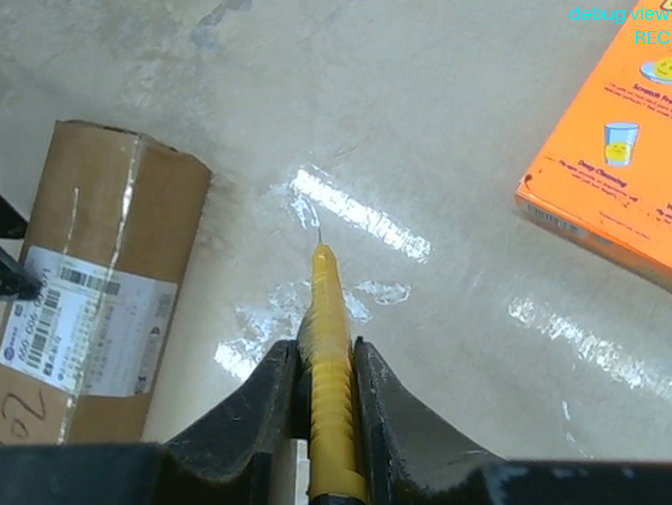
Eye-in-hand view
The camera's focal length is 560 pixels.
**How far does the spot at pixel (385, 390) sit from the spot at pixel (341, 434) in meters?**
approximately 0.012 m

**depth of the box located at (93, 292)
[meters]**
approximately 0.322 m

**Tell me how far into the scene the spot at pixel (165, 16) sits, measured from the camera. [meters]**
approximately 0.434 m

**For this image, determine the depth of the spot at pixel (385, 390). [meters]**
approximately 0.105 m

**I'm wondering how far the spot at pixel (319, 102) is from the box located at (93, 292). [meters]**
approximately 0.185 m

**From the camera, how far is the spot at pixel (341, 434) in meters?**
approximately 0.102 m

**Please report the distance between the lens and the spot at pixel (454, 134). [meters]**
approximately 0.339 m

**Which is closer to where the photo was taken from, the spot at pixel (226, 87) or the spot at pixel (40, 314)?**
the spot at pixel (40, 314)

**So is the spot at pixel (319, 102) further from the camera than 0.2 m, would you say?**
yep

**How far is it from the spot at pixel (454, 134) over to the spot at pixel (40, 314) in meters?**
approximately 0.271 m

